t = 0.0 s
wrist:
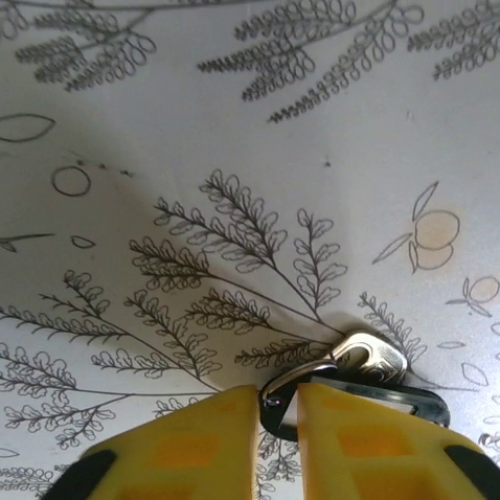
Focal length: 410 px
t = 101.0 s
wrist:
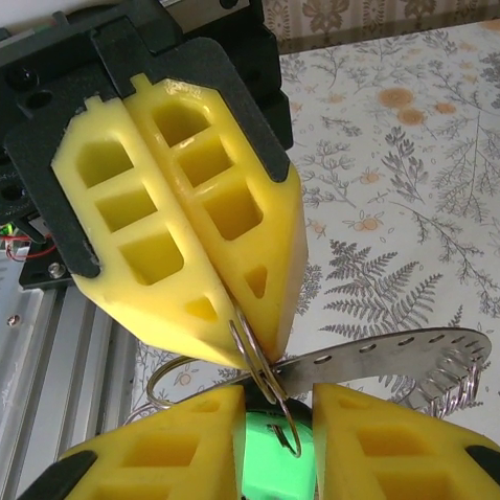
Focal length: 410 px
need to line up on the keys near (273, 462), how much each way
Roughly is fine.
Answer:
0.00 m to the left / 0.02 m down
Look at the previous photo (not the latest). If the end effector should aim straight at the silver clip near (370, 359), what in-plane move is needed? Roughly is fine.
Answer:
0.02 m to the right / 0.01 m up
